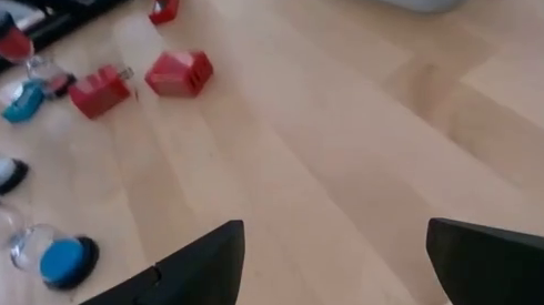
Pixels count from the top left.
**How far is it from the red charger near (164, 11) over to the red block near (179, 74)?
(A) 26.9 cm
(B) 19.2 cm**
B

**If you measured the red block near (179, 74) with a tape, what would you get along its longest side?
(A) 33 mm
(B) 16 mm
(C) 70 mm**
C

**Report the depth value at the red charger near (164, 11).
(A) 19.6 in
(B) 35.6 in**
A

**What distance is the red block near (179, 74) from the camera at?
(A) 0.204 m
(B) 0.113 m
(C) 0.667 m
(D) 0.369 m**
D

